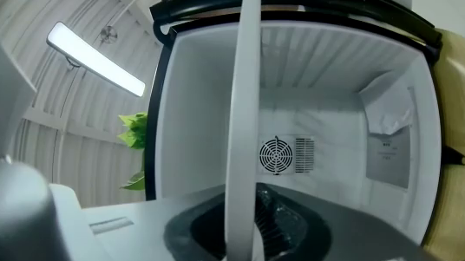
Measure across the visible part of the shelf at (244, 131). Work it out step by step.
Actual size ≈ 1.5 cm
Edge pixels: (229, 131), (257, 132)
Size in the image = √((257 - 229)² + (132 - 131)²) = 28 px
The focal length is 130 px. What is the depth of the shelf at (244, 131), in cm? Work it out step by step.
Distance from the camera = focal length · actual size / size in the image = 130 · 1.5 / 28 = 7.0 cm
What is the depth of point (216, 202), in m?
0.070
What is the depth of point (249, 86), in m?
0.072
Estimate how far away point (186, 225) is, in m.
0.049
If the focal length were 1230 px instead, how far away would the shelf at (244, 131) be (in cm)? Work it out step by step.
Distance from the camera = focal length · actual size / size in the image = 1230 · 1.5 / 28 = 65.9 cm
